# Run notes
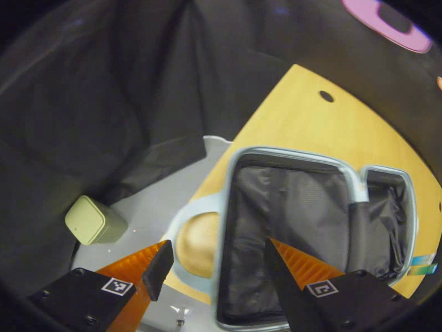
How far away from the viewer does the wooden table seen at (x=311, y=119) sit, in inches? about 14.5 in
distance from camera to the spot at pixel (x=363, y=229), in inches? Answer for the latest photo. about 7.4 in
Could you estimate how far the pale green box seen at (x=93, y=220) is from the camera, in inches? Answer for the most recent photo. about 21.2 in
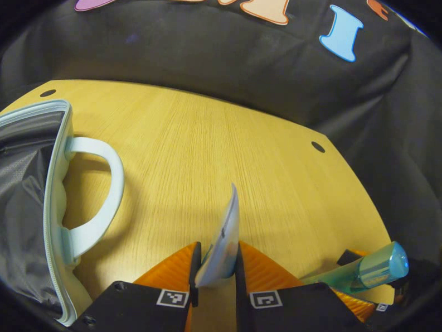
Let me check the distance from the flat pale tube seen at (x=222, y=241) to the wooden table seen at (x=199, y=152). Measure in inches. about 8.0 in
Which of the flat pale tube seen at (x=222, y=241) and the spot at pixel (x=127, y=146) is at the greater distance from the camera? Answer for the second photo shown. the spot at pixel (x=127, y=146)
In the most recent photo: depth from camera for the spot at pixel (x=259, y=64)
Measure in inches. about 16.1 in
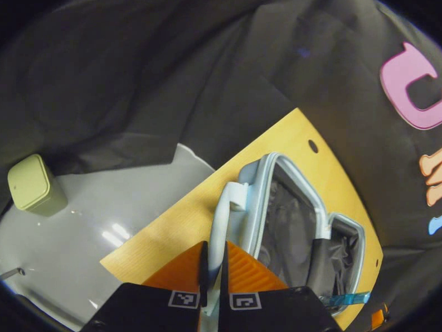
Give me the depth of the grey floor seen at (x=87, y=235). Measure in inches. about 23.4 in
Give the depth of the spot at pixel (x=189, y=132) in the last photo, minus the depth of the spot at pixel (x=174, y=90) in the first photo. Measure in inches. 15.4 in
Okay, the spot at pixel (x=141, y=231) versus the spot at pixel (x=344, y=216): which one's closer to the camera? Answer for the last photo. the spot at pixel (x=141, y=231)
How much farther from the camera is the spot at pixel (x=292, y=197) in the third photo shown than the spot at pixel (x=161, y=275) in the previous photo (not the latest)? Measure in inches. 7.6 in
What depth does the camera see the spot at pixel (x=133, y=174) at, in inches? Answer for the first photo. about 32.1 in
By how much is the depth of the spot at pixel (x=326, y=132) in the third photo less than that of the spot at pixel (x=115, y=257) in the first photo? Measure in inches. 5.0 in
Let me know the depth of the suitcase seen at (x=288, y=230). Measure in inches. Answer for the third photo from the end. about 8.2 in
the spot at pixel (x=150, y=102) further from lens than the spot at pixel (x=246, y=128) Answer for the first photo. yes
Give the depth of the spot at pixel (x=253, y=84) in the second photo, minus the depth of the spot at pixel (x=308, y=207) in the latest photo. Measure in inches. 6.8 in
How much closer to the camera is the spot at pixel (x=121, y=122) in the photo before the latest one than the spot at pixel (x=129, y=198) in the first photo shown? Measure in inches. 23.9 in
